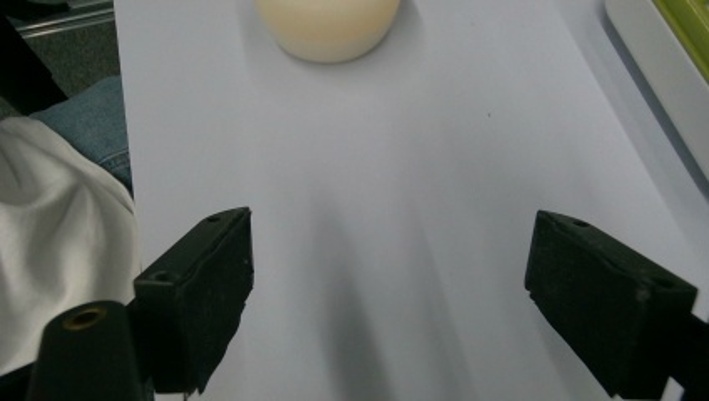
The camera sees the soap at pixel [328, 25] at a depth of 5.6 inches.
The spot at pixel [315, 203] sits 6.0 inches from the camera.
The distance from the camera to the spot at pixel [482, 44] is 6.9 inches.
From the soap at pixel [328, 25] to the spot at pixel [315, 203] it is 2.8 inches.
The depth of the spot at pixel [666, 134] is 6.2 inches.
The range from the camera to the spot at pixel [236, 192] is 6.1 inches.
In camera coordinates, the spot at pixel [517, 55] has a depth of 6.8 inches.
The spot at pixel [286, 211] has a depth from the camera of 6.0 inches.
